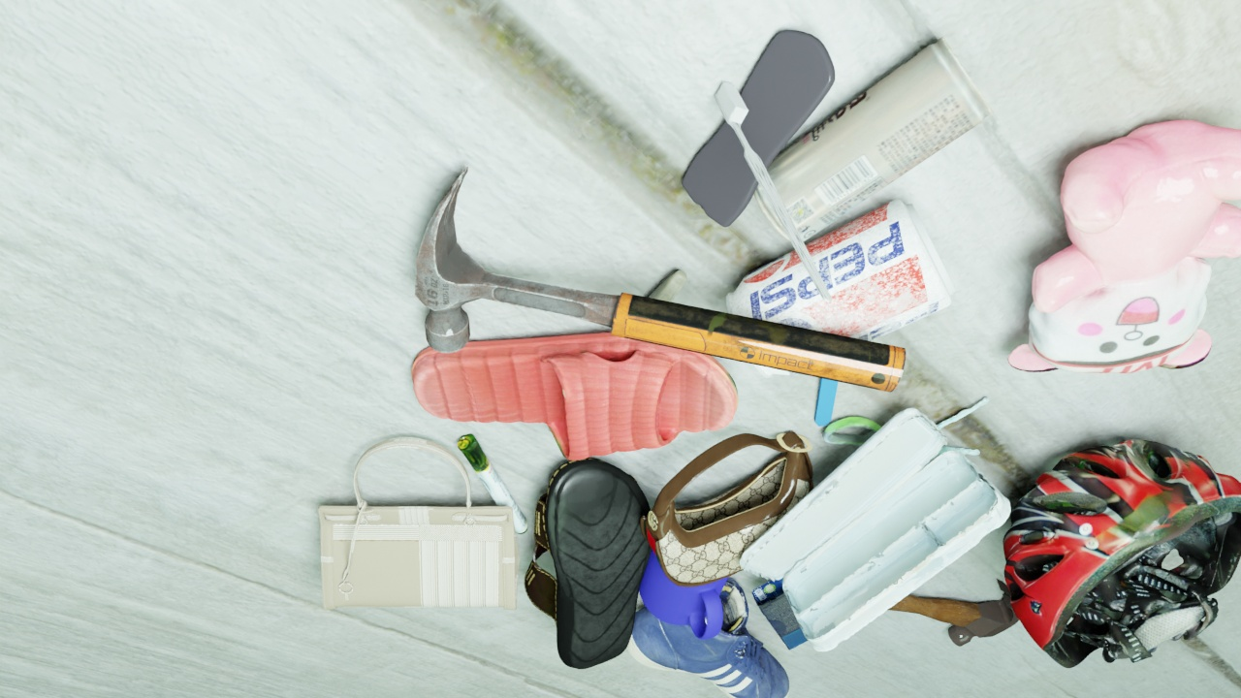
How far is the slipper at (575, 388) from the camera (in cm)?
66.1
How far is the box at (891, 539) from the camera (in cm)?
75.7
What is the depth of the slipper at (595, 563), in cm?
84.3
